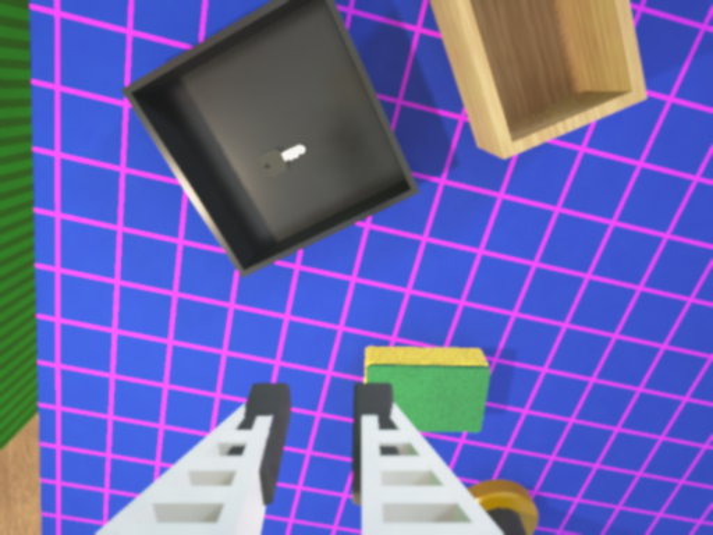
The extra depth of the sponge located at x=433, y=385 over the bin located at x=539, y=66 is 0.067 m.
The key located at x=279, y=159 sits 0.361 m from the camera.
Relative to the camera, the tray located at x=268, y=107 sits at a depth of 0.350 m.
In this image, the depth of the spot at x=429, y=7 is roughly 0.329 m.
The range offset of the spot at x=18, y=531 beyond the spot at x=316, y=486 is 0.915 m.
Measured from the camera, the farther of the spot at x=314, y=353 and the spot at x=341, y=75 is the spot at x=314, y=353.
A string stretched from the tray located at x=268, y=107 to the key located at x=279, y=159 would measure 0.039 m.
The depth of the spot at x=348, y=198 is 0.377 m.
